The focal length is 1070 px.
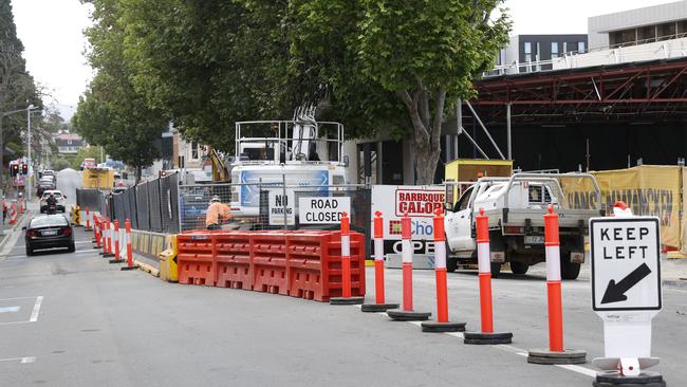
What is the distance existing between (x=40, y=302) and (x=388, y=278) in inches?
270

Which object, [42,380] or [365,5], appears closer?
[42,380]

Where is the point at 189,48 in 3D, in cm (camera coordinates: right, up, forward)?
(-583, 551, 4072)

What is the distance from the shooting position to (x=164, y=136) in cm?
6072

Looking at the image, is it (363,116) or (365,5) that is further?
(363,116)

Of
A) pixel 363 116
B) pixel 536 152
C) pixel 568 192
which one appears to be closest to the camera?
pixel 568 192

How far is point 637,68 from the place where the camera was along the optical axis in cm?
4809

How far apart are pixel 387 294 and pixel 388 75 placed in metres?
15.5

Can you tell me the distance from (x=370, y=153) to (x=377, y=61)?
19461mm

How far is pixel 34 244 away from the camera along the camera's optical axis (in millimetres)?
39594

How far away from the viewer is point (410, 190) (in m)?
26.1

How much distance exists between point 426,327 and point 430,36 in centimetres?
2036

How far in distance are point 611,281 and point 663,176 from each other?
1877cm

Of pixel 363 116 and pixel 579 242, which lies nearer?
pixel 579 242

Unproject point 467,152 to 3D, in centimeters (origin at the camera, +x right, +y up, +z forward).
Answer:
(661, 217, 5719)

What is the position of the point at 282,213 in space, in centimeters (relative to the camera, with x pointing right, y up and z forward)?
(-158, -51, 2789)

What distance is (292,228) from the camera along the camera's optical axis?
90.2 feet

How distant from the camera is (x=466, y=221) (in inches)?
895

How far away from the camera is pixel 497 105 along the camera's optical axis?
52.5 metres

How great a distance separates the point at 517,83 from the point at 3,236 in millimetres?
27208

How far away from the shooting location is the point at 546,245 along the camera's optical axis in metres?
8.57

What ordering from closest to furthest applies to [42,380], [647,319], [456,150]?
1. [647,319]
2. [42,380]
3. [456,150]

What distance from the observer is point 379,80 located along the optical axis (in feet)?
105
